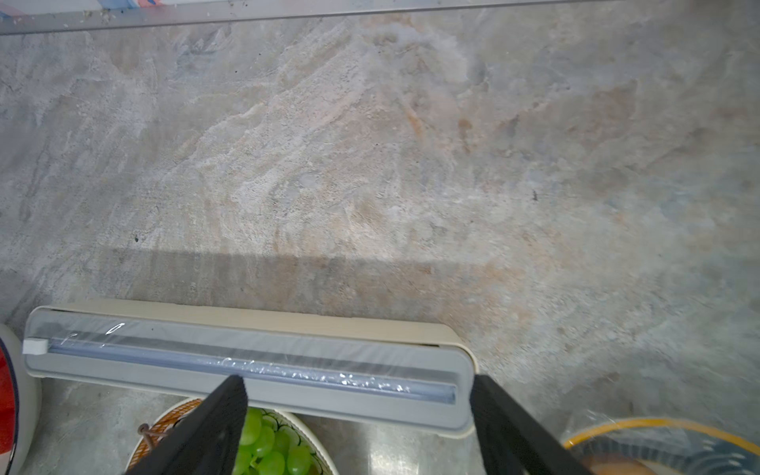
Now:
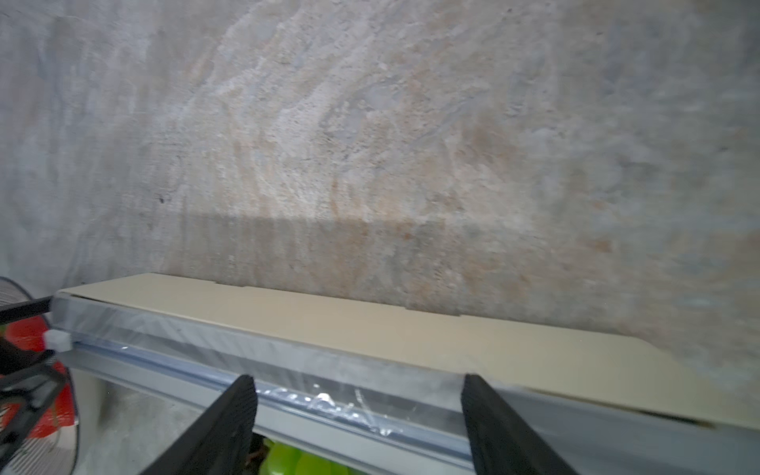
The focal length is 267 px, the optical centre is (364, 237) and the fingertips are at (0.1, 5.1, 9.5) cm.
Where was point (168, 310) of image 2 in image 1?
[146, 315]
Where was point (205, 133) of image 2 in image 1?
[183, 192]
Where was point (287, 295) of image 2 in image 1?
[237, 310]
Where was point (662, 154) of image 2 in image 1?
[448, 223]
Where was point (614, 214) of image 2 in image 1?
[431, 253]
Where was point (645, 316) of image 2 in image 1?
[449, 310]
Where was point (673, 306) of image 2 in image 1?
[461, 303]
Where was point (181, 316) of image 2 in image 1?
[157, 318]
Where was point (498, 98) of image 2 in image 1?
[372, 188]
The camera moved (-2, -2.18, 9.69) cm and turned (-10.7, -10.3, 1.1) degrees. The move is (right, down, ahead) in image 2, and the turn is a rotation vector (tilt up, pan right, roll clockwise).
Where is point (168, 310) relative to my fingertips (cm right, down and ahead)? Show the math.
In image 1: (146, 315)
Lens distortion: small
Without the rotation = (146, 315) rotated by (10.7, 10.3, -1.1) degrees = (223, 260)
Disparity in x = 223 - 168 = 55 px
Pixels from centre = 223 - 364 = -141 px
Depth = (focal length * move right - pixels from centre * move ahead) / disparity = (267 * (-2) - (-141) * 9.69) / 55 = (-534 - (-1366.29)) / 55 = 832.29 / 55 = 15.1 cm
Right of the camera ≈ -11.0 cm
Down from the camera ≈ 3.9 cm
Offset = (right, down, depth) - fingertips = (-11.0, 3.9, 15.1) - (0.1, 5.1, 9.5) = (-11.1, -1.2, 5.6) cm
Between the fingers? no
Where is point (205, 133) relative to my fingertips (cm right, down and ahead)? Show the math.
In image 1: (183, 192)
Lens distortion: small
Without the rotation = (183, 192) rotated by (10.7, 10.3, -1.1) degrees = (239, 149)
Disparity in x = 239 - 205 = 34 px
Pixels from centre = 239 - 364 = -125 px
Depth = (focal length * move right - pixels from centre * move ahead) / disparity = (267 * (-2) - (-125) * 9.69) / 34 = (-534 - (-1211.25)) / 34 = 677.25 / 34 = 19.9 cm
Right of the camera ≈ -11.8 cm
Down from the camera ≈ -7.2 cm
Offset = (right, down, depth) - fingertips = (-11.8, -7.2, 19.9) - (0.1, 5.1, 9.5) = (-11.9, -12.3, 10.4) cm
Between the fingers? no
